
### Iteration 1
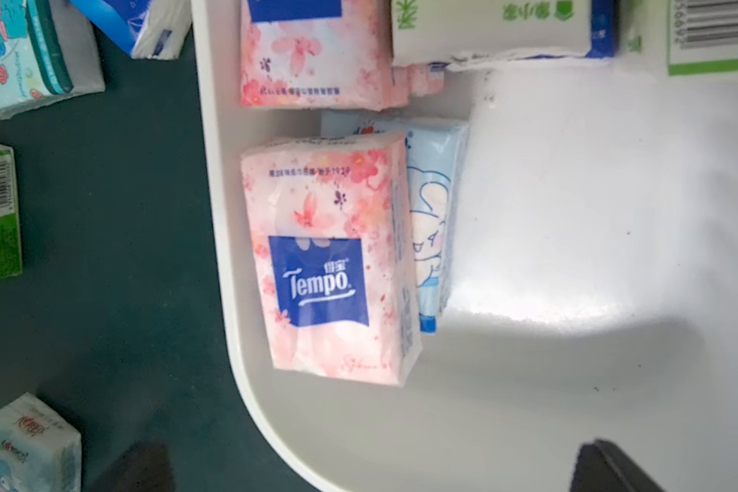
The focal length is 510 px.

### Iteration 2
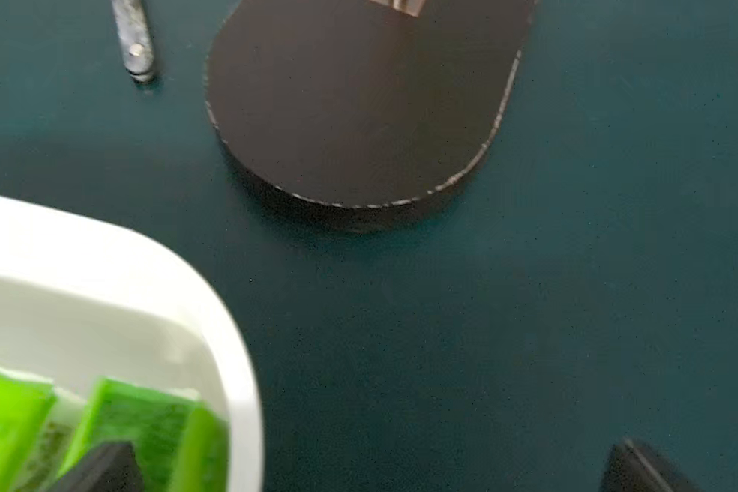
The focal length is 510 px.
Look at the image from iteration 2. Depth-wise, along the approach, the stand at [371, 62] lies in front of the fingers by 16.1 centimetres.
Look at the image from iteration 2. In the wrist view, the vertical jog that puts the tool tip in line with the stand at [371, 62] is 3.7 centimetres up.
